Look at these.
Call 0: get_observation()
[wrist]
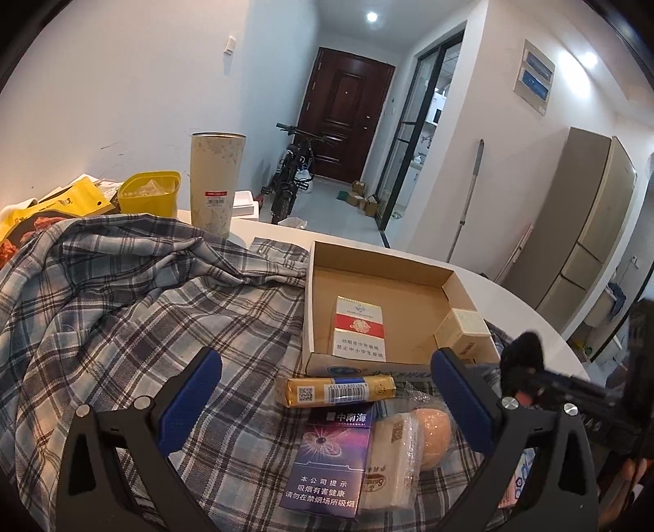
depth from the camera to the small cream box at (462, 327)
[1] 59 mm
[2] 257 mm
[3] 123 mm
2
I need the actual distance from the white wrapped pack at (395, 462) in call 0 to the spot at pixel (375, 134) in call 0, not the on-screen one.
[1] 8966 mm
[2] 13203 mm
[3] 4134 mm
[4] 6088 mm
3
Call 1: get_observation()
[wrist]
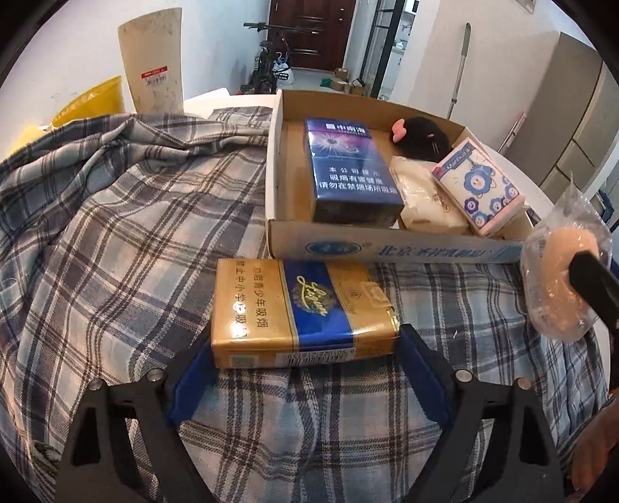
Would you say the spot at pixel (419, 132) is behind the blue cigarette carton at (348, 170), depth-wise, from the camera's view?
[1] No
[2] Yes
2
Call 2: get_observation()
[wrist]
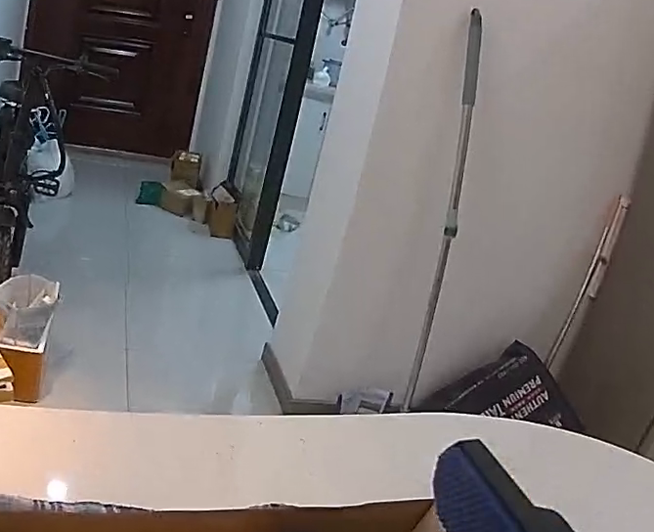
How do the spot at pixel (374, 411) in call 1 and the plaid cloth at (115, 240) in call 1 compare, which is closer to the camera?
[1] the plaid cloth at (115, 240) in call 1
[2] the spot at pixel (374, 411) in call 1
2
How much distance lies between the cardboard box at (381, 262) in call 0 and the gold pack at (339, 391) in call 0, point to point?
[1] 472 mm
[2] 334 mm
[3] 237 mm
3
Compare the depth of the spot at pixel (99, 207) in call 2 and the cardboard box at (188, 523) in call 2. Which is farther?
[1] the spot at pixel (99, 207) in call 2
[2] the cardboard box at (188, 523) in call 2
1
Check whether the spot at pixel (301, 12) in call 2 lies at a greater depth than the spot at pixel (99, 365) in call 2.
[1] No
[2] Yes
2
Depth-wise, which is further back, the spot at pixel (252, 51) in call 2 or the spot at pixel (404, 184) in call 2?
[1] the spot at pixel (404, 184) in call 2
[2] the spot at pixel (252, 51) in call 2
2
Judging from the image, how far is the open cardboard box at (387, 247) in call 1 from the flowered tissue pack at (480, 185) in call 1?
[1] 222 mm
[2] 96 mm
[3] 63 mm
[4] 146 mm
2
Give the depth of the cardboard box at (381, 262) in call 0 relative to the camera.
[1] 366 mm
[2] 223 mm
1
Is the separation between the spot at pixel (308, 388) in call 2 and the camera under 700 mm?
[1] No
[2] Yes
1
